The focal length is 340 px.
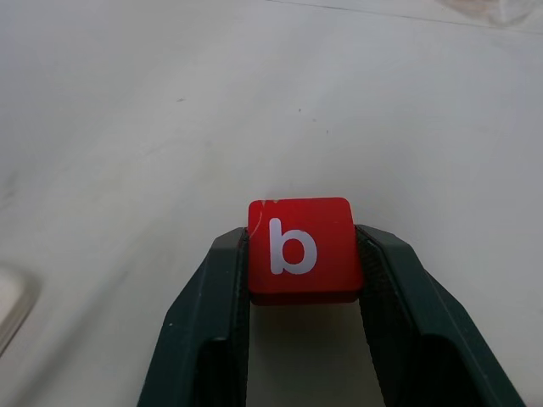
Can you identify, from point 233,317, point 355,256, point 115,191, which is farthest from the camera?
point 115,191

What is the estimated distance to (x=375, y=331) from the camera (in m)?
0.075

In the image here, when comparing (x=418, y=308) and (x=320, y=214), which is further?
(x=320, y=214)

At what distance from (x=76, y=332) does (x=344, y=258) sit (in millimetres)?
77

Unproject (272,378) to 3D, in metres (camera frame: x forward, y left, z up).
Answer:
(0.084, -0.002, -0.044)

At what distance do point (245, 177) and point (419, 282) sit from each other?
0.076 metres

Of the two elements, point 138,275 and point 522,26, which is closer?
point 138,275

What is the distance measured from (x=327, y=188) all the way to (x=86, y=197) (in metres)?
0.089

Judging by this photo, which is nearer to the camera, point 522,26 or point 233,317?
point 233,317

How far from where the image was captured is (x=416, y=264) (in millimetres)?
70

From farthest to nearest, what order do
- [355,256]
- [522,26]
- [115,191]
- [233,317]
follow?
[522,26]
[115,191]
[355,256]
[233,317]

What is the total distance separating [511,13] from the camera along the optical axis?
0.198 m

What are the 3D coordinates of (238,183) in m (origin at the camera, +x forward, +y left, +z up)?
(0.124, 0.010, 0.007)

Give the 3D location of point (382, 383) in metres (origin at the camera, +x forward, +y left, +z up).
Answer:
(0.072, -0.025, -0.039)

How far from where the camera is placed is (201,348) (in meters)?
0.056

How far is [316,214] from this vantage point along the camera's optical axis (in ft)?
0.303

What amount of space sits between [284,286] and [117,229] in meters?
0.065

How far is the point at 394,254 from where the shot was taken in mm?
73

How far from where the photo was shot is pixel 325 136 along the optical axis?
0.453ft

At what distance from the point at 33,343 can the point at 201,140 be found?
0.291 ft

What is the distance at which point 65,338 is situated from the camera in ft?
0.303

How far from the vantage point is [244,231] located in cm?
9.2

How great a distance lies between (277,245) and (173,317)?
0.034 meters
